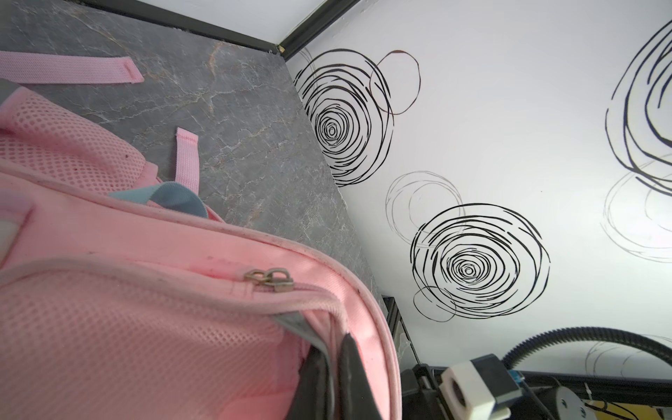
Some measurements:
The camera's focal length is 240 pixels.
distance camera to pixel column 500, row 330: 64.1 centimeters
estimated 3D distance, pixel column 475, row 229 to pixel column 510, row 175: 13.6 centimeters
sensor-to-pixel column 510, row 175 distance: 50.9 centimeters
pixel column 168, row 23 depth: 34.4 centimeters
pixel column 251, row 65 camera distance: 45.3 centimeters
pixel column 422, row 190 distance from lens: 59.7 centimeters
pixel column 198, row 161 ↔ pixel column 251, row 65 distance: 24.3 centimeters
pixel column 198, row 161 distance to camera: 31.7 centimeters
